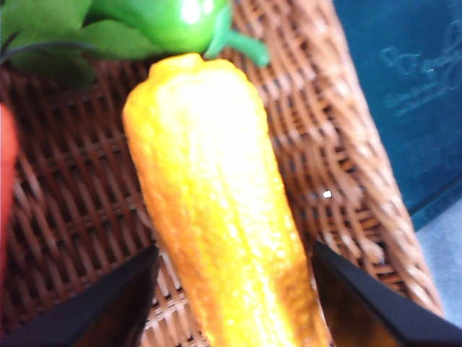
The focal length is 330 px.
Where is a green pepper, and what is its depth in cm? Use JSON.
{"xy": [173, 17], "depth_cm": 9.9}
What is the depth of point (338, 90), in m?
0.112
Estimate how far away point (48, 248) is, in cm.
12.0
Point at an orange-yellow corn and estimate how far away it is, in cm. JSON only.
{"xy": [216, 202], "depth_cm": 9.5}
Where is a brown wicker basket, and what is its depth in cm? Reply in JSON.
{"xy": [339, 167], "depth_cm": 11.8}
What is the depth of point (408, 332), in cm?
6.8
